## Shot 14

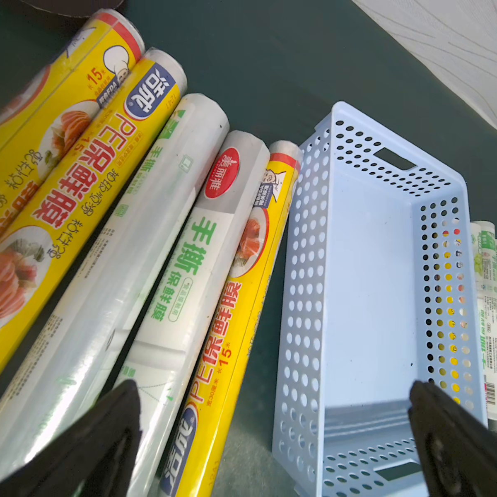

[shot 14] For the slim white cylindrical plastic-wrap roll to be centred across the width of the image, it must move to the right.
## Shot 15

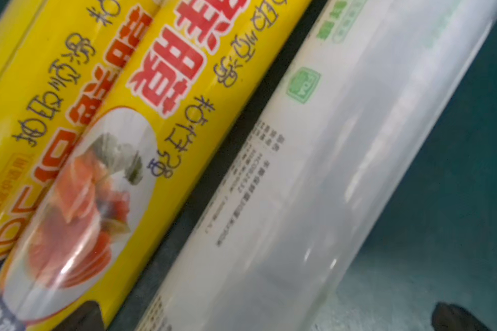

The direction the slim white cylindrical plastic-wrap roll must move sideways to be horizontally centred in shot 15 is left.
